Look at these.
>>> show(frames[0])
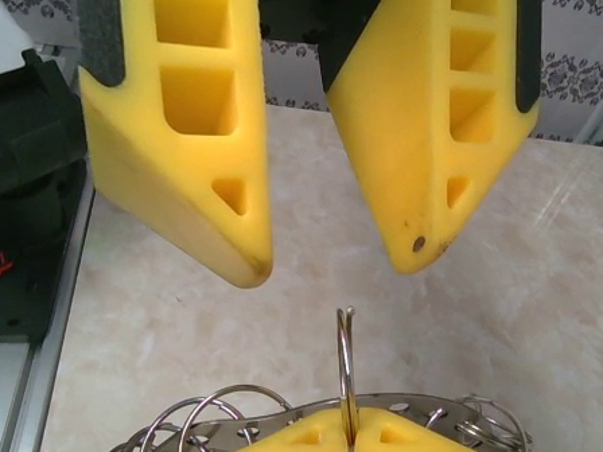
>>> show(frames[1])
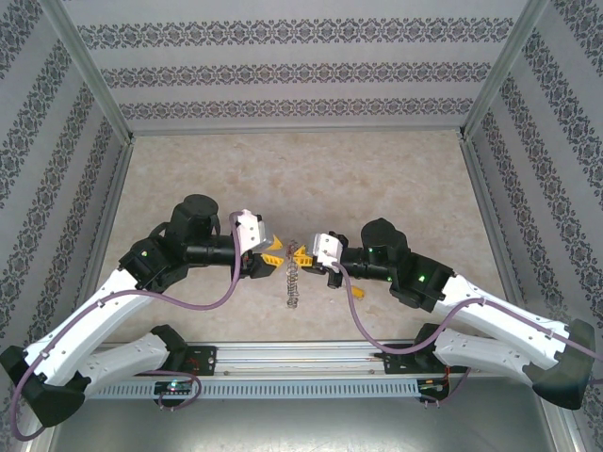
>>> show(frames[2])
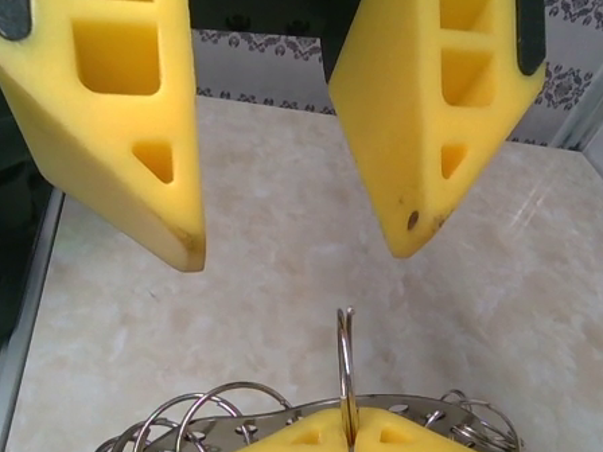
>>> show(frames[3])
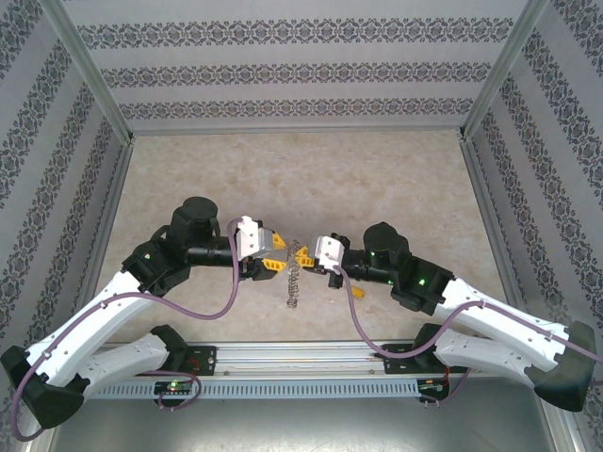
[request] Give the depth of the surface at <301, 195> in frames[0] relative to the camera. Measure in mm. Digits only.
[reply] 555
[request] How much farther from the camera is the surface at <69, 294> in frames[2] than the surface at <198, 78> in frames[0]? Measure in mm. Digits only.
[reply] 327
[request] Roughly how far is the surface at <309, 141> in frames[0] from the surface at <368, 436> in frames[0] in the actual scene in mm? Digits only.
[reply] 567
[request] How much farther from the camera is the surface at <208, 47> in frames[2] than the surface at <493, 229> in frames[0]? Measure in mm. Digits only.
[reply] 108
